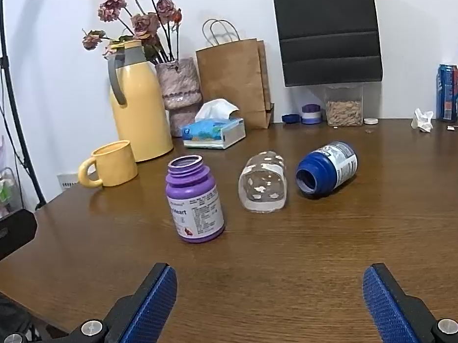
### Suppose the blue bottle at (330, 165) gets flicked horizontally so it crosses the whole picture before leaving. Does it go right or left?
left

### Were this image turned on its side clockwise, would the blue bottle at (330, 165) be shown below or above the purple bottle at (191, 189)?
below

